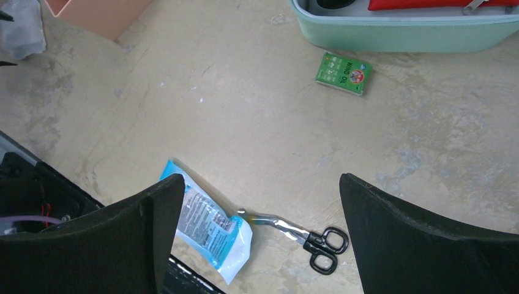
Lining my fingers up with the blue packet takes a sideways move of seven centimetres to the left.
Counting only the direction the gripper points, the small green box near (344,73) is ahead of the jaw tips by eighteen centimetres.
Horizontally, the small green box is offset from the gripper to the right.
